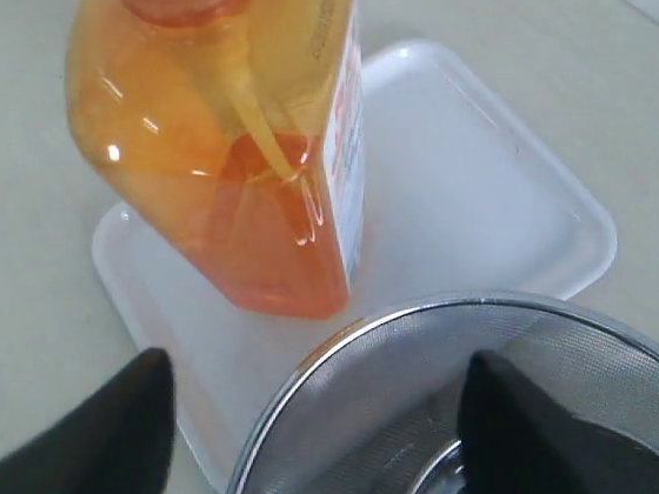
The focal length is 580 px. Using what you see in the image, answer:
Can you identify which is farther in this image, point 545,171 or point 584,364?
point 545,171

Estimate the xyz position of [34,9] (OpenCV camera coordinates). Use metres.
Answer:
(-0.222, -0.179, 0.436)

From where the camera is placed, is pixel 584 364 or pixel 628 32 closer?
pixel 584 364

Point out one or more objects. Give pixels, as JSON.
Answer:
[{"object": "bottle", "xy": [234, 154]}]

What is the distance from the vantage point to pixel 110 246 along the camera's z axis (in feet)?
1.15

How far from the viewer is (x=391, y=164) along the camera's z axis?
1.181ft

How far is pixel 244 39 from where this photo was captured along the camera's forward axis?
0.14 metres

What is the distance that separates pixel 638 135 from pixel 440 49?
0.13 metres

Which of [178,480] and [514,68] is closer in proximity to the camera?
[178,480]

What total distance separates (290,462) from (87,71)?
0.18 metres

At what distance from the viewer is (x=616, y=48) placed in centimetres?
37.9

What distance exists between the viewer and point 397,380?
285 mm

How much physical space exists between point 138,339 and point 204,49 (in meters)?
0.23

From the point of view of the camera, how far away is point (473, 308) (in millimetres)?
250

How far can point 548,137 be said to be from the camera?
360 millimetres

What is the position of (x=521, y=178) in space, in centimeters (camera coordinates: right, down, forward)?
(11.5, -4.1, 34.9)

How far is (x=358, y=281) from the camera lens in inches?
13.14

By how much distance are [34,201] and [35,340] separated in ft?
0.30
